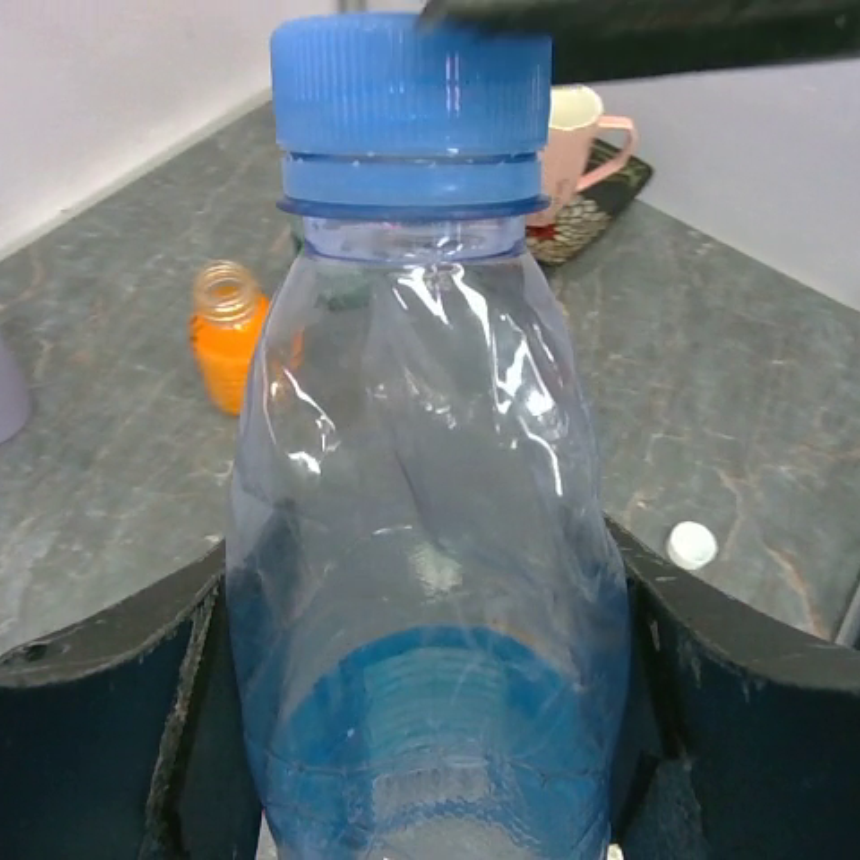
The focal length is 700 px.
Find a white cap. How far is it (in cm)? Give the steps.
Pixel: (690, 543)
Edges: (672, 527), (708, 563)
Size in the image = √((708 − 672)² + (563 − 527)²) = 51 px
True size ≈ 3.3 cm
Distance = focal length × true size ÷ size in the image = 700 × 3.3 ÷ 51 = 45.3 cm
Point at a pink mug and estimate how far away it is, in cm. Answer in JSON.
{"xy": [586, 133], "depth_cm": 56.7}
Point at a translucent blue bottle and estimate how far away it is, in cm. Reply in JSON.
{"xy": [416, 468], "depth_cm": 8.5}
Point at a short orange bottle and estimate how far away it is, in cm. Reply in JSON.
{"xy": [228, 332], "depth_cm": 45.9}
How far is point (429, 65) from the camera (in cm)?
7.7
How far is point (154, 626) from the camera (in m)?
0.08
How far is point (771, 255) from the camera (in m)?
0.69
